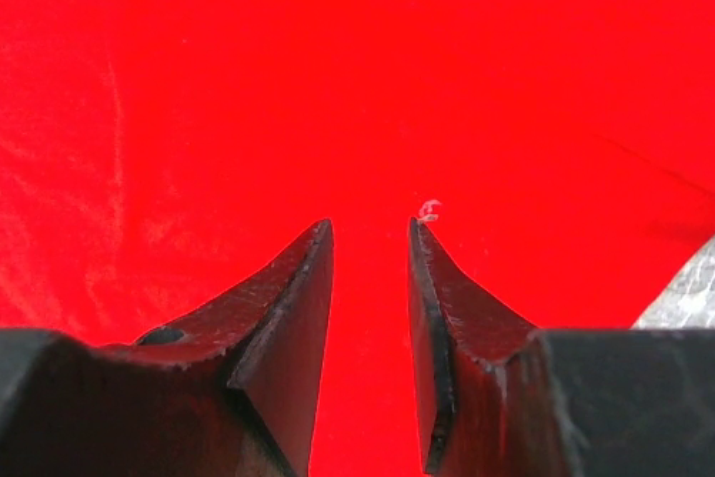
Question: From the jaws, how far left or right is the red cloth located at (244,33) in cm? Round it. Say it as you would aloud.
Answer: six centimetres left

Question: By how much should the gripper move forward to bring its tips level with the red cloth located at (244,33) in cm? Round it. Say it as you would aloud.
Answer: twelve centimetres

